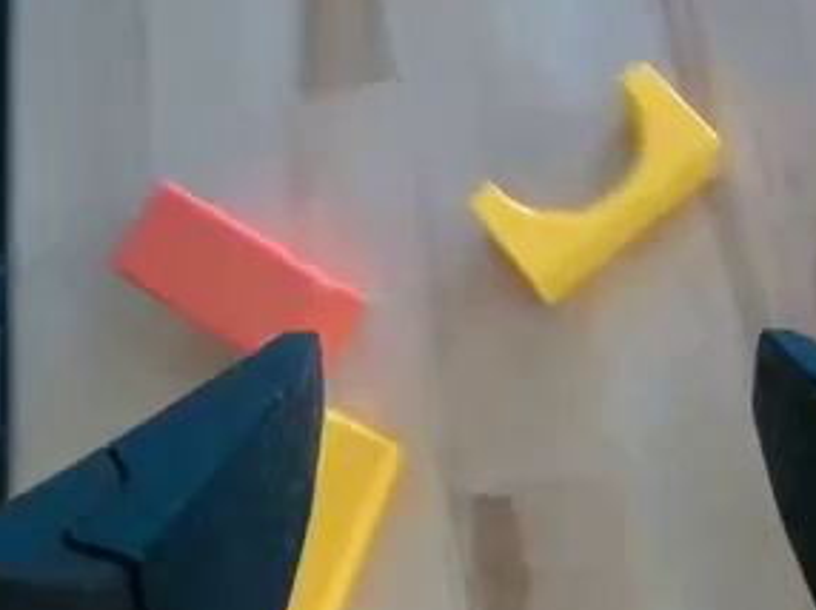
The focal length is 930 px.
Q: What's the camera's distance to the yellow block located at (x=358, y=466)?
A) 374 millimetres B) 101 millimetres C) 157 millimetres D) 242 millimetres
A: D
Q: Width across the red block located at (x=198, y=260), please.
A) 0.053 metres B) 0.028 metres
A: B
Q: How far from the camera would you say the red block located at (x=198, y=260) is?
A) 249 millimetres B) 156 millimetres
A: A
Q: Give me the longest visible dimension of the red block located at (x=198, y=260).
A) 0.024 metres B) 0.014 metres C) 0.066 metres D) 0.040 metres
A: C
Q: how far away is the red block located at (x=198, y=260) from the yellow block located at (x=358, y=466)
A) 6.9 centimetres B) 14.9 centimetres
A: A
